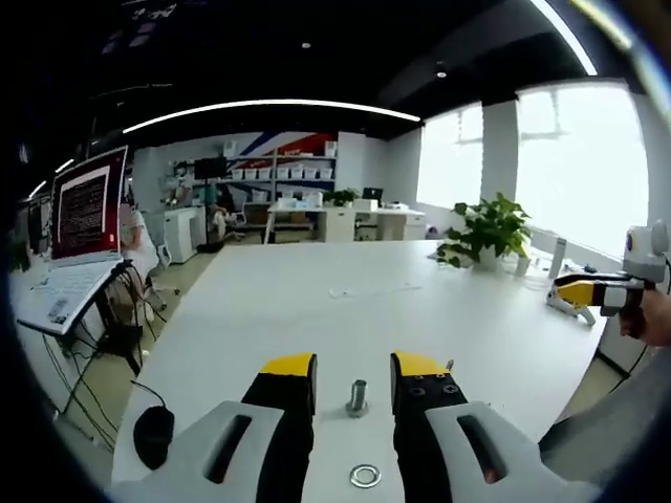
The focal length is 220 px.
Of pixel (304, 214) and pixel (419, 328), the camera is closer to pixel (419, 328).
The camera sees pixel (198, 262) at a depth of 294.4 cm.
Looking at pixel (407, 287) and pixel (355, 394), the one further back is pixel (407, 287).
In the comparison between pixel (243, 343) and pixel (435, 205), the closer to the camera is pixel (243, 343).
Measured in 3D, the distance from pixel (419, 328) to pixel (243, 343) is 39.2 cm.
